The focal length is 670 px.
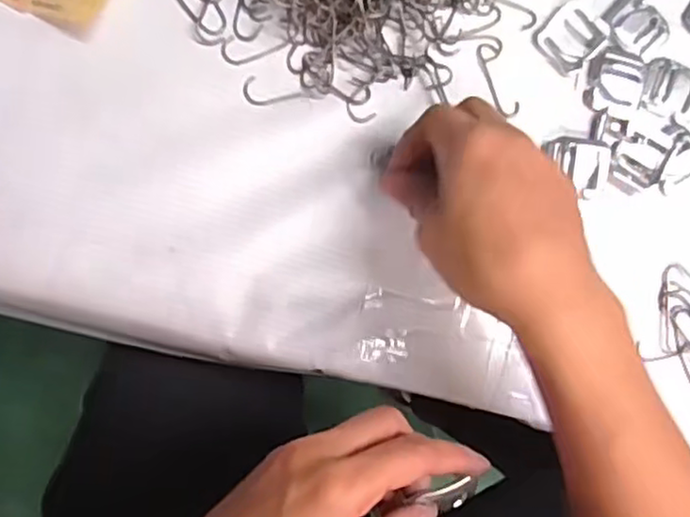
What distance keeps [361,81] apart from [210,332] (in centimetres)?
15.2

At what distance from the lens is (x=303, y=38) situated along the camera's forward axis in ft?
1.194

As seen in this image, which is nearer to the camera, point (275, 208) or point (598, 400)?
point (598, 400)

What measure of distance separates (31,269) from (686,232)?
347mm

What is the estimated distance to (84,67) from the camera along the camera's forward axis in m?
0.346

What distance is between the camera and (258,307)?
0.343 m

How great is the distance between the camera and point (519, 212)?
26.3cm

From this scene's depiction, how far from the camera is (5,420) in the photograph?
41.35 inches

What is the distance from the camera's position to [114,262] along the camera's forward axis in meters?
0.330

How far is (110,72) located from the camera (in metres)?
0.348

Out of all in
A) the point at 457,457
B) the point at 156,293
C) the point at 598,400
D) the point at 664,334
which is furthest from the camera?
the point at 664,334

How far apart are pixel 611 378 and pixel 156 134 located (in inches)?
9.53

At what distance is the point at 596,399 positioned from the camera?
240 millimetres

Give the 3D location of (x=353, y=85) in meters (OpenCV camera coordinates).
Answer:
(0.005, -0.088, 0.362)

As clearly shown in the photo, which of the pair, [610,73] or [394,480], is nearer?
[394,480]

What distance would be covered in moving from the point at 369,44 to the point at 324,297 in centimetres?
13.3

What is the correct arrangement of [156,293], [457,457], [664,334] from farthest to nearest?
[664,334], [156,293], [457,457]

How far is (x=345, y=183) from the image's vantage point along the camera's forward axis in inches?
14.06

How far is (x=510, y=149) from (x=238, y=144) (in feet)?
0.467

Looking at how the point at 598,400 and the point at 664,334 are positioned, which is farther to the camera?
the point at 664,334

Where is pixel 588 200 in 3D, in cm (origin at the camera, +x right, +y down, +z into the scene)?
(13.2, -3.0, 36.8)

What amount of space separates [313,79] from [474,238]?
0.474ft

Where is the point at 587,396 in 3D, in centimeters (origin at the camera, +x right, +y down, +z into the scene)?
(8.9, 5.1, 24.0)
